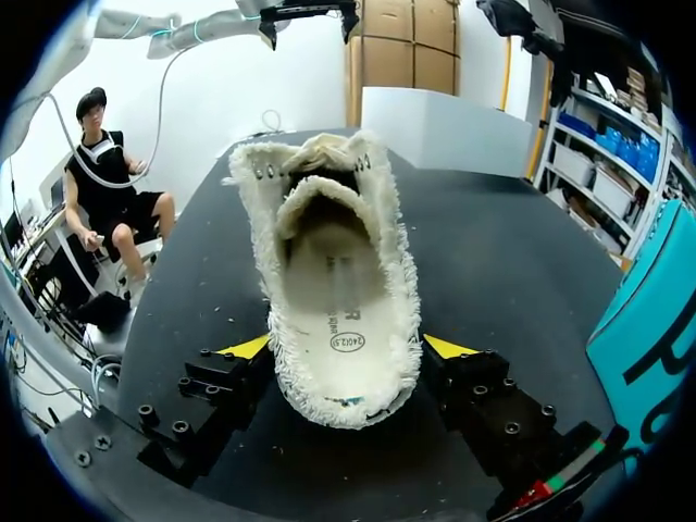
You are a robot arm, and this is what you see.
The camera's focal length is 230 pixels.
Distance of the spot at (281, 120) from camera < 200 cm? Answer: yep
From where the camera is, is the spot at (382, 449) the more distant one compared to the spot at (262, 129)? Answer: nope
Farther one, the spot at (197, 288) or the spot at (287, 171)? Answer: the spot at (197, 288)
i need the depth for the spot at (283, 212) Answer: 11.9 cm
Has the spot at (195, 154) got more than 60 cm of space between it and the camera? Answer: yep
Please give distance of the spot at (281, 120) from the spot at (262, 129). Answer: 13.9 cm
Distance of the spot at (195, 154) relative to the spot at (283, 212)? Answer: 168.6 cm
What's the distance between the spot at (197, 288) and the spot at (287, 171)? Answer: 12.2 cm
